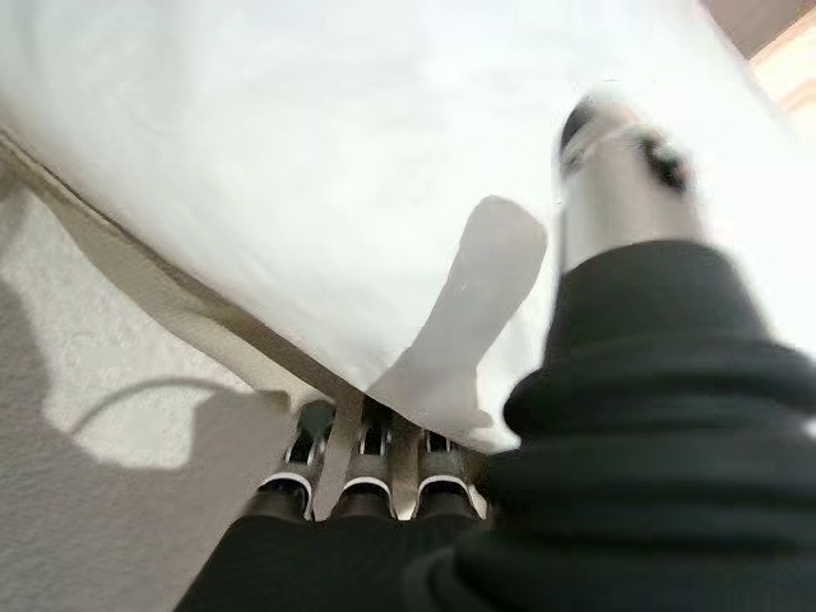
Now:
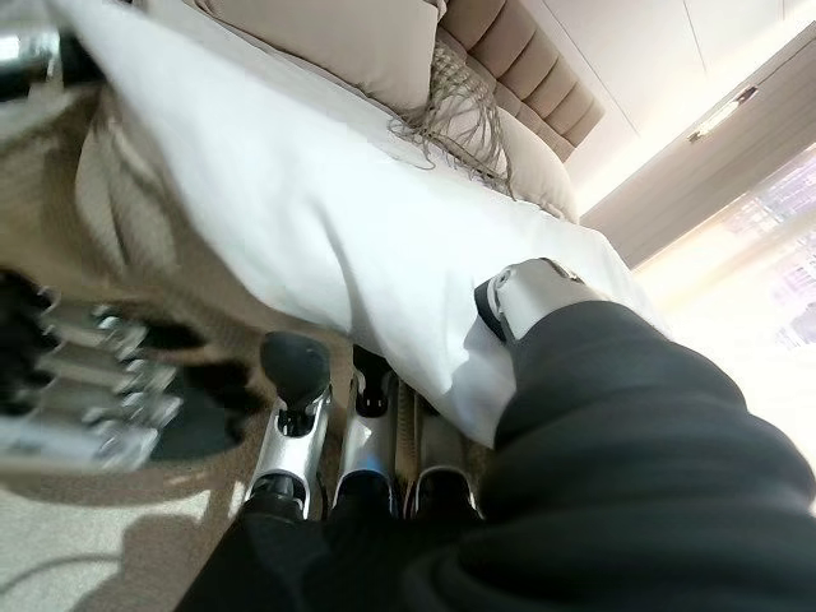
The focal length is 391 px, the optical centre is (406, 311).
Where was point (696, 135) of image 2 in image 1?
out of view
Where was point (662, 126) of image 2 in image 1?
out of view
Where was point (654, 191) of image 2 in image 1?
out of view
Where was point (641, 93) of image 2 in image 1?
out of view
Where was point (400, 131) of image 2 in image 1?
out of view
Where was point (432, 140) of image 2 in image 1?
out of view
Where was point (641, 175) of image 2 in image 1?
out of view
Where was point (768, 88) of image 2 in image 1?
out of view
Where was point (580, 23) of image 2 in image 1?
out of view
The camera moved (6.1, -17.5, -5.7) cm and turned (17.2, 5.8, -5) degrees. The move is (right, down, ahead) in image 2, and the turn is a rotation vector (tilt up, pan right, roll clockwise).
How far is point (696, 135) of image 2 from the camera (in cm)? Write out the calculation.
In image 1: out of view, so can't triangulate
Estimated depth ≈ 228.3 cm
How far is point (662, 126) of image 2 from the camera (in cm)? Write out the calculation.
In image 1: out of view, so can't triangulate
Estimated depth ≈ 222.6 cm
